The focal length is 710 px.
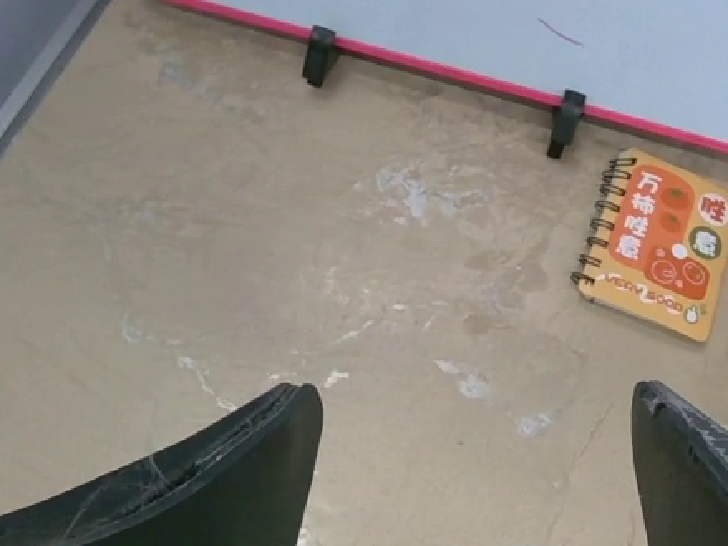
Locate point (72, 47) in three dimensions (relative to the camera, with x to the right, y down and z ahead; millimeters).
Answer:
(-175, -138, 481)

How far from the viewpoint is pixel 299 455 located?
0.135 metres

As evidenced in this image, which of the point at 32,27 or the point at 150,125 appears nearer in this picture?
the point at 150,125

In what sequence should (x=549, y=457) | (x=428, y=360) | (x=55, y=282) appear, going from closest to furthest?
(x=549, y=457), (x=428, y=360), (x=55, y=282)

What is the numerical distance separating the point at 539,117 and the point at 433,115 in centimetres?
6.7

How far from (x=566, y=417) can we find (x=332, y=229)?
6.59 inches

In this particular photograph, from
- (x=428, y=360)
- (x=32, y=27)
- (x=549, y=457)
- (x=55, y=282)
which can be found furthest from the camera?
(x=32, y=27)

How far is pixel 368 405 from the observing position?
0.377 meters

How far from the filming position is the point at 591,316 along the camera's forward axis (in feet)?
1.279

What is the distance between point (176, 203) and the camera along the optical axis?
42.6cm

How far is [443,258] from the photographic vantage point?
408 millimetres

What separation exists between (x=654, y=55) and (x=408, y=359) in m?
0.221

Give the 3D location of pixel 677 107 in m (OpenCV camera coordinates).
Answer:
(0.183, -0.098, 0.391)

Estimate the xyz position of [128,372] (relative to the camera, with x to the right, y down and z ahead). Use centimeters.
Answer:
(-11.6, 5.1, 39.0)

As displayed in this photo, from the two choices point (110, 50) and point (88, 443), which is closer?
point (88, 443)

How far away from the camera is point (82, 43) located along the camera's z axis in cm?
48.1

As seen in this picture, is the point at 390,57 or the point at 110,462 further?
the point at 390,57

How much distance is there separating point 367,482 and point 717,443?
0.282 m

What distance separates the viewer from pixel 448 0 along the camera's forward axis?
407mm

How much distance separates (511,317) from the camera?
39.2 centimetres

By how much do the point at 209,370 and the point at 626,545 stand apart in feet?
0.760

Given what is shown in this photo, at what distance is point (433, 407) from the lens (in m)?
0.375

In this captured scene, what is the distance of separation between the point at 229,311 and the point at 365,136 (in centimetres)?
13.1
